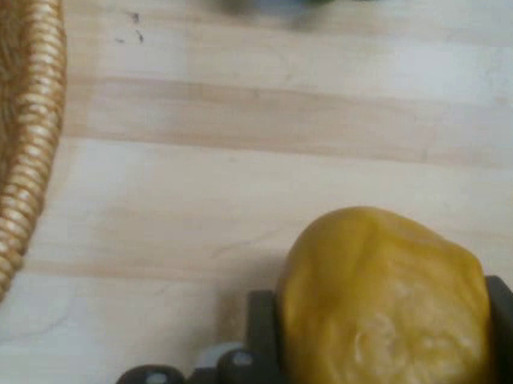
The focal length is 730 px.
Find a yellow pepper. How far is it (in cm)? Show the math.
Pixel: (383, 303)
Edges: (282, 329), (489, 314)
Span in the image = √((489 − 282)² + (329 − 314)²) = 208 px
True span ≈ 4.5 cm
Distance from the camera = focal length × true span / span in the image = 730 × 4.5 / 208 = 15.8 cm
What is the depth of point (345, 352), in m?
0.150
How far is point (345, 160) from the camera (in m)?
0.251
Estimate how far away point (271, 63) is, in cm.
25.8
